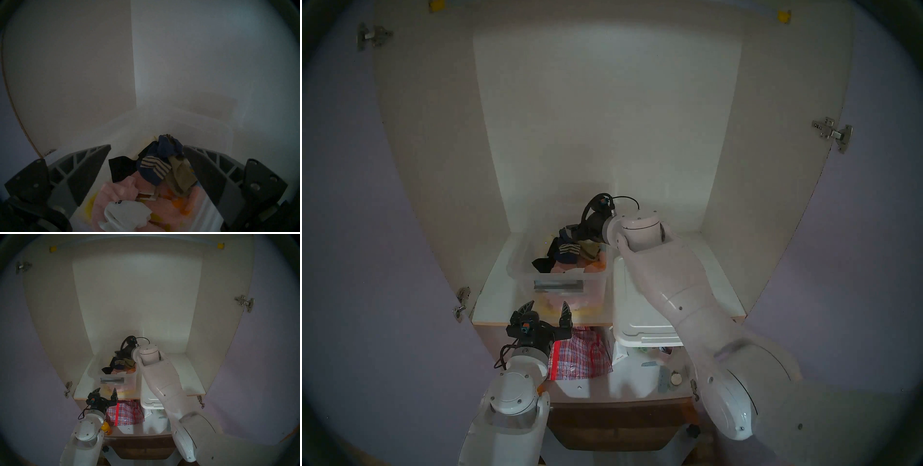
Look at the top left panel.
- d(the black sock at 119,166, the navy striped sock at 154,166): 4.3 inches
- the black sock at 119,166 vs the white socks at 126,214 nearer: the white socks
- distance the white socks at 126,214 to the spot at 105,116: 15.9 inches
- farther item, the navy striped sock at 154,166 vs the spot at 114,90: the spot at 114,90
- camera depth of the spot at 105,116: 20.4 inches
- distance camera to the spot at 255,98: 12.5 inches
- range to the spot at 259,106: 12.4 inches
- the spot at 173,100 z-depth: 20.2 inches
